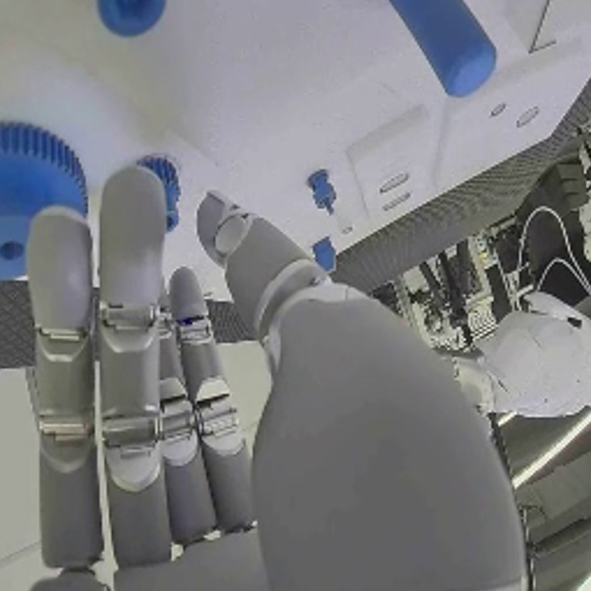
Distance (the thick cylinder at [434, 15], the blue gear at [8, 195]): 13.4 centimeters
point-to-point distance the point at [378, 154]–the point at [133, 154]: 14.5 centimeters
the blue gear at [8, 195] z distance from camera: 7.6 centimeters
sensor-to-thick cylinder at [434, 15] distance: 6.7 centimeters
